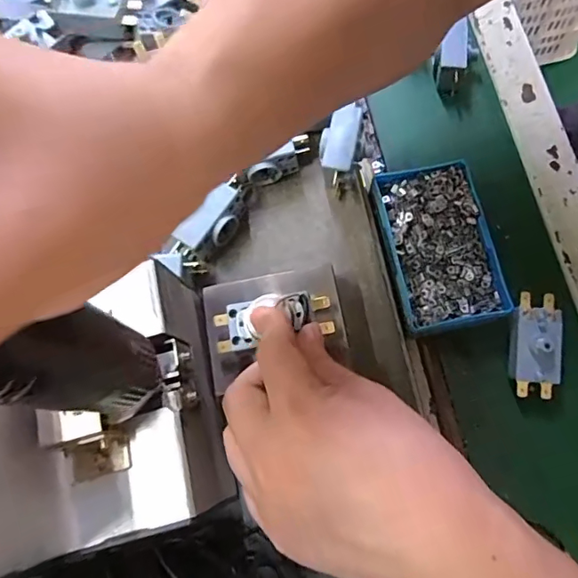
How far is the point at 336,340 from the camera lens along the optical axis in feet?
0.95

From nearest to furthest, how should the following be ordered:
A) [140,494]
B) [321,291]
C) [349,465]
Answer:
[349,465], [140,494], [321,291]

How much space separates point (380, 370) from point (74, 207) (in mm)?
255

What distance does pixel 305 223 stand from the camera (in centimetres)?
33.8

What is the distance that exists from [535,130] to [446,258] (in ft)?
0.43

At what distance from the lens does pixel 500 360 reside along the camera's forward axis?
1.097 feet

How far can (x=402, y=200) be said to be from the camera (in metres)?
0.34

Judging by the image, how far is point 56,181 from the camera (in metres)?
0.09

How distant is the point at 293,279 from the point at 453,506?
16.2 centimetres

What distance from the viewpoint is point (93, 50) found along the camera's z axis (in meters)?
0.37

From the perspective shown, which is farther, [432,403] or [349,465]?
[432,403]

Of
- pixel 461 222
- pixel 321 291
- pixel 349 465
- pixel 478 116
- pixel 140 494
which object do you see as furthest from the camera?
pixel 478 116

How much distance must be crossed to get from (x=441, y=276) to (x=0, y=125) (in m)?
0.29

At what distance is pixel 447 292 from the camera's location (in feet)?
1.08

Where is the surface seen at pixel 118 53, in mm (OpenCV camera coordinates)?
(-118, -166, 362)

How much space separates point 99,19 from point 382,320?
0.28 m

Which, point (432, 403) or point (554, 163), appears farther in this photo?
point (554, 163)

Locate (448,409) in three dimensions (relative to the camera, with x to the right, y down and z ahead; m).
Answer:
(0.107, 0.080, 0.321)

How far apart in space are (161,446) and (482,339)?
221 millimetres

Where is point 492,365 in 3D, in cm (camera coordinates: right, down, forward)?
(14.3, 5.3, 33.2)

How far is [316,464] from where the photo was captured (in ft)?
0.61

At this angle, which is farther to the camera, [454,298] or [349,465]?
[454,298]

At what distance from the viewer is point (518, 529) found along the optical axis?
176mm
